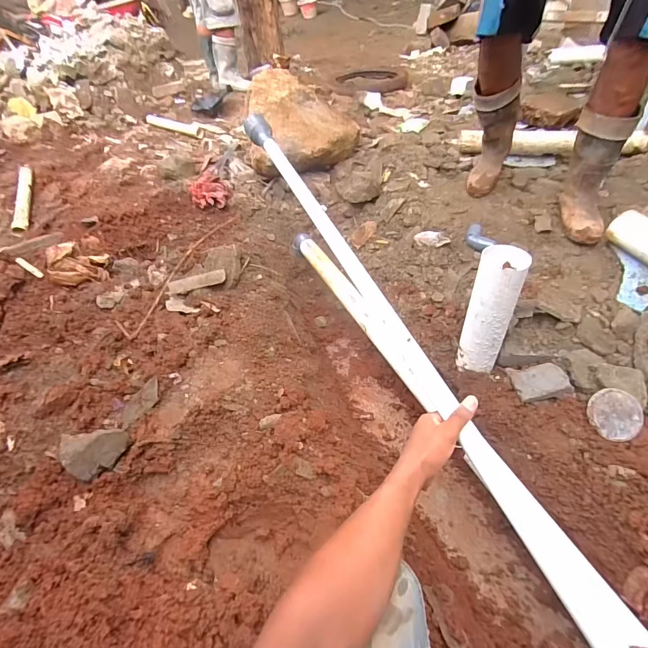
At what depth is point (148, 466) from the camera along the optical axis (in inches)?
32.00

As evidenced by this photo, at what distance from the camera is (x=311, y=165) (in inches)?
65.37

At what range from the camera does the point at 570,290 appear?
96.2 cm

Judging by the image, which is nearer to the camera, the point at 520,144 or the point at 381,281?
the point at 381,281

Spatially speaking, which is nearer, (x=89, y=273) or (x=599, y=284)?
(x=599, y=284)

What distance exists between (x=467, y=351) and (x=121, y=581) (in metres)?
0.797

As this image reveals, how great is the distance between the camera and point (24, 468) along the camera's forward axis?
2.894 ft

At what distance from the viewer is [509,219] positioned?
3.908ft

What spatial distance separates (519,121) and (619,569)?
175.1 centimetres

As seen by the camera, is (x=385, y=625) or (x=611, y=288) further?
(x=611, y=288)

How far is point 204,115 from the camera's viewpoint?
2.352m

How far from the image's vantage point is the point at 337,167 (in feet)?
5.756

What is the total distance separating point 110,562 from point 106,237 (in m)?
1.130

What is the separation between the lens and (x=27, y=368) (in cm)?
103.2

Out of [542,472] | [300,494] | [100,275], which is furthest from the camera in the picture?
[100,275]

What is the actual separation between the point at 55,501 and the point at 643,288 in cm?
142.3

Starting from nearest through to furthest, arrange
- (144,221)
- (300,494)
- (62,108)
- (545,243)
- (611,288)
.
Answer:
(300,494)
(611,288)
(545,243)
(144,221)
(62,108)

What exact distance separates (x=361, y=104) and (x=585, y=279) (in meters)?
1.591

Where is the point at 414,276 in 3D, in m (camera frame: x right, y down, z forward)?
(0.267, -0.141, 1.142)

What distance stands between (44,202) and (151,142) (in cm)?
57.0

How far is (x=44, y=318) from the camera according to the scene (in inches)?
42.72

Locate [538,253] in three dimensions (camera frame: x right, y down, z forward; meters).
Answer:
(0.608, -0.200, 1.091)

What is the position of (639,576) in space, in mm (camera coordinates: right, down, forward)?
(520, 417, 635)
